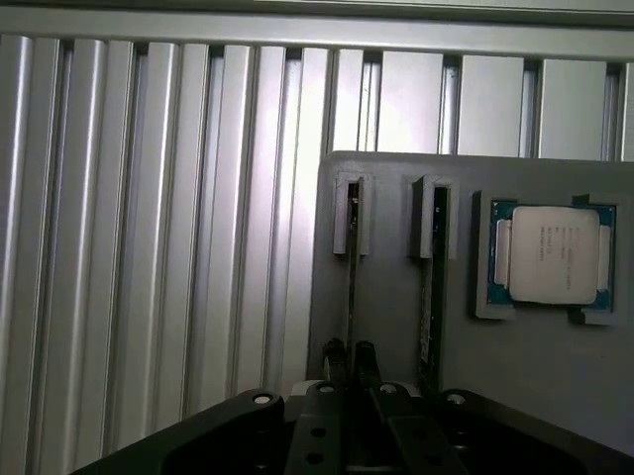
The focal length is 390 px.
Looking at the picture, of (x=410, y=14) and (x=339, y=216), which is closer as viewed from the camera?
(x=339, y=216)

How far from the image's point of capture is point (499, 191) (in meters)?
0.180

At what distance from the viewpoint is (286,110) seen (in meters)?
0.200

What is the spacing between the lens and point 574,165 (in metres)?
0.181

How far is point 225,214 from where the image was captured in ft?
0.646

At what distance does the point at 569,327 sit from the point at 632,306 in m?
0.030

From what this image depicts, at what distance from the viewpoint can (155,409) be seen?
0.195 metres

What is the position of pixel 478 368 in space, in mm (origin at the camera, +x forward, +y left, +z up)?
(180, -76, -59)

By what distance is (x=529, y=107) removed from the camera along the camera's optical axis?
19.4cm

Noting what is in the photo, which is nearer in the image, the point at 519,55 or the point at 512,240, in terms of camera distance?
the point at 512,240

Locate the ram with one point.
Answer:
[352,288]

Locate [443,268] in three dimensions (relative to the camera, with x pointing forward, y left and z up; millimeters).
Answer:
(157, -51, -11)

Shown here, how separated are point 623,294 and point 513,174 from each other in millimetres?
70

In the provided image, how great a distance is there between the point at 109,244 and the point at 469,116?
0.192 metres

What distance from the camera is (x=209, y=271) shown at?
19.7 centimetres

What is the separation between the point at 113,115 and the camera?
20.1 centimetres

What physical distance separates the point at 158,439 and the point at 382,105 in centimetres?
17.1

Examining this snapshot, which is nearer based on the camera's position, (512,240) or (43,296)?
(512,240)
